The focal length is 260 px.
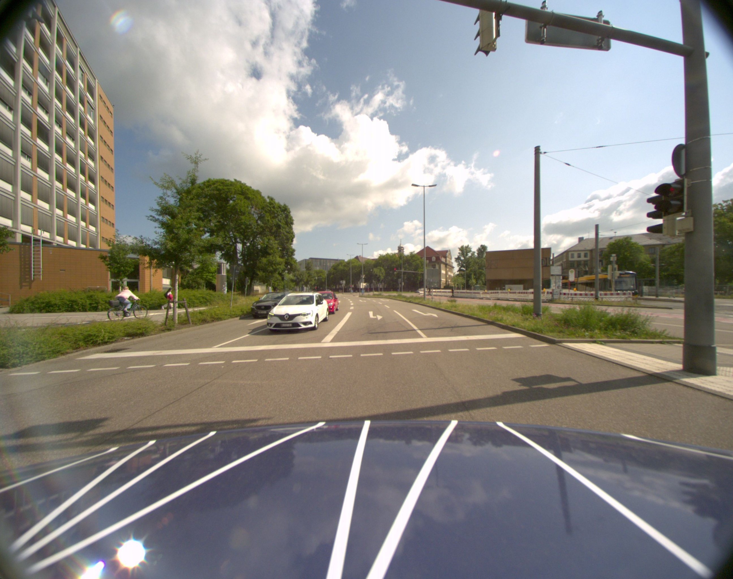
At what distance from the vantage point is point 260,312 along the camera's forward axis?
14.3 m

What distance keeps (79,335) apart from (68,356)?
3.89ft

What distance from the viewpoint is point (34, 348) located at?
6012mm

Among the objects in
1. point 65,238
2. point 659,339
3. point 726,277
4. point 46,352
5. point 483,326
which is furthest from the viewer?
point 726,277

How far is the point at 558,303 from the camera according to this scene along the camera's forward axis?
74.9ft

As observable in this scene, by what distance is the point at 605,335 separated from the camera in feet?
26.3

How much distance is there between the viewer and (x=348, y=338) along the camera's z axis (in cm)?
860

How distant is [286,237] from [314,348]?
35.8m

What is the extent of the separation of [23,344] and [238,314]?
8730 mm

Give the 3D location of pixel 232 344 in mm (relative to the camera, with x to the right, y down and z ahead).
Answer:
(-4250, 1646, 8090)

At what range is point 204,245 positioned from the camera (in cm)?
1173

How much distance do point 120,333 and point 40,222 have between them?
38924 millimetres

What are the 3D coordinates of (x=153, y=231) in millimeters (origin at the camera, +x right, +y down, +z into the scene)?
(-9352, -2669, 11234)

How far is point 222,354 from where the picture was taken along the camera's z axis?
688cm

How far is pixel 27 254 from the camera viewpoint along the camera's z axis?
68.0ft

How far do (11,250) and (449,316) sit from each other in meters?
29.7

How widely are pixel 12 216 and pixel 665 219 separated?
47.4 metres

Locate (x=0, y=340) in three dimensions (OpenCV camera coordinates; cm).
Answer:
(-849, 110, 595)

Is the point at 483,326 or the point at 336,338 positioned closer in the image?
the point at 336,338

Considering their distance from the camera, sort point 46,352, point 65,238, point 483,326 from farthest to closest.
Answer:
point 65,238 > point 483,326 > point 46,352

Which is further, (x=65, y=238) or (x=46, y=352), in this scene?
(x=65, y=238)

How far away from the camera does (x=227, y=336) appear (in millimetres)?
9821

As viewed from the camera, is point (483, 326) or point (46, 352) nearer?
point (46, 352)
